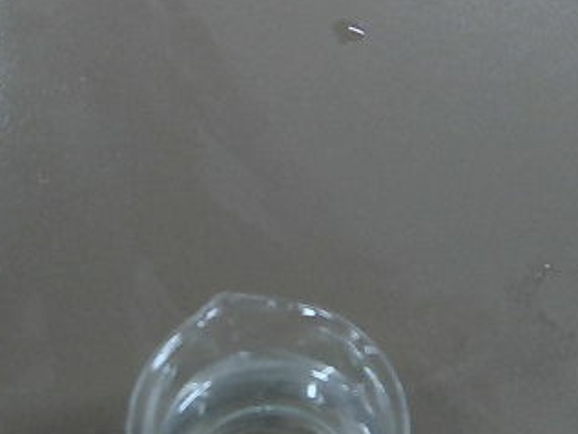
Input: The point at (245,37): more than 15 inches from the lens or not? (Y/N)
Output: N
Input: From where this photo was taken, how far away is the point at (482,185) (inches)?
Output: 10.3 inches
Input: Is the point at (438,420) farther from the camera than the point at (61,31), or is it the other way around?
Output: the point at (61,31)
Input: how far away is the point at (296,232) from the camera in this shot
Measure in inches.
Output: 9.9 inches
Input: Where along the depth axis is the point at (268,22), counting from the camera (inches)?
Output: 12.1 inches
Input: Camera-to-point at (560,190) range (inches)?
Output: 10.3 inches
